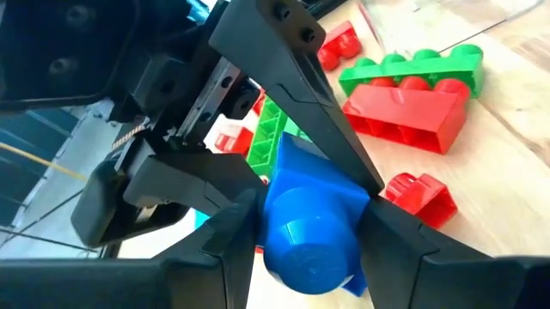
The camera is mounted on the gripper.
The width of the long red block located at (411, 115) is 5.9 centimetres.
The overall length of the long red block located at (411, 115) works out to 9.8 centimetres.
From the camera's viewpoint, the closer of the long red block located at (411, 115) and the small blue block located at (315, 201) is the small blue block.
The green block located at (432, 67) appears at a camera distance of 24.0 centimetres.
